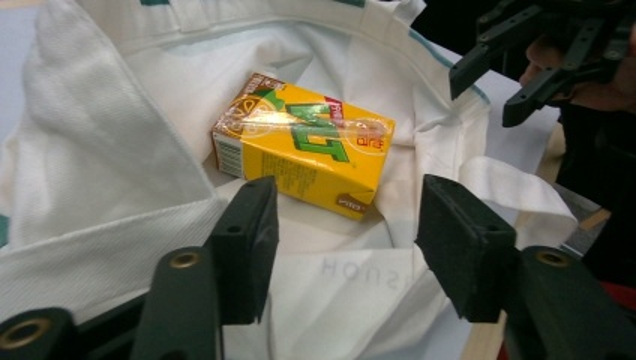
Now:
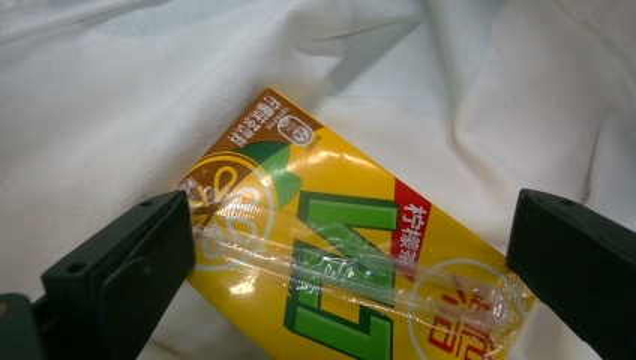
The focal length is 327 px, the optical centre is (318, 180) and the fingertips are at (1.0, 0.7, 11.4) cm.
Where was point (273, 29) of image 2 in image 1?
[249, 54]
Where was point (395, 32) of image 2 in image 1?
[301, 64]
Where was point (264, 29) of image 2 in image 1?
[245, 54]
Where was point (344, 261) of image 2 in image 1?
[313, 125]
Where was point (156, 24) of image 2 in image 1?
[191, 51]
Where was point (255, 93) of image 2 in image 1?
[250, 75]
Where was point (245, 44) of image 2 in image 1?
[238, 60]
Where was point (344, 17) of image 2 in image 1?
[278, 50]
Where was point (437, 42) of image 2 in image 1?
[324, 65]
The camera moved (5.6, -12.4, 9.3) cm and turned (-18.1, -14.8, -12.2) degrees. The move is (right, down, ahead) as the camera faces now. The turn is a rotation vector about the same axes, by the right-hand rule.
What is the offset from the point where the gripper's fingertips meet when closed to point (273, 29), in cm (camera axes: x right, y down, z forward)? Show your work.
Same point in image 1: (249, 54)
Lens distortion: small
Corrected for the turn = (249, 54) rotated by (18.1, 14.8, 12.2) degrees = (375, -89)
Disparity in y = -89 - 29 = -118 px
Pixels from centre = -89 - 180 = -269 px
Depth = (focal length × move down - pixels from centre × move ahead) / disparity = (327 × (-12.4) - (-269) × 9.3) / (-118) = (-4054.8 - (-2501.7)) / (-118) = -1553.1 / (-118) = 13.2 cm
Right of the camera = (x - centre x) × depth / focal length = (273 - 318) × 13.2 / 327 = -1.8 cm
Down from the camera = (y - centre y) × depth / focal length = (29 - 180) × 13.2 / 327 = -6.1 cm
Offset = (right, down, depth) - fingertips = (-1.8, -6.1, 13.2) - (1.0, 0.7, 11.4) = (-2.8, -6.8, 1.8) cm
Between the fingers? no
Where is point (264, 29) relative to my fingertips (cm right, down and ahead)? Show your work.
Same point in image 1: (245, 54)
Lens distortion: small
Corrected for the turn = (245, 54) rotated by (18.1, 14.8, 12.2) degrees = (371, -89)
Disparity in y = -89 - 29 = -118 px
Pixels from centre = -89 - 180 = -269 px
Depth = (focal length × move down - pixels from centre × move ahead) / disparity = (327 × (-12.4) - (-269) × 9.3) / (-118) = (-4054.8 - (-2501.7)) / (-118) = -1553.1 / (-118) = 13.2 cm
Right of the camera = (x - centre x) × depth / focal length = (264 - 318) × 13.2 / 327 = -2.2 cm
Down from the camera = (y - centre y) × depth / focal length = (29 - 180) × 13.2 / 327 = -6.1 cm
Offset = (right, down, depth) - fingertips = (-2.2, -6.1, 13.2) - (1.0, 0.7, 11.4) = (-3.2, -6.8, 1.8) cm
Between the fingers? no
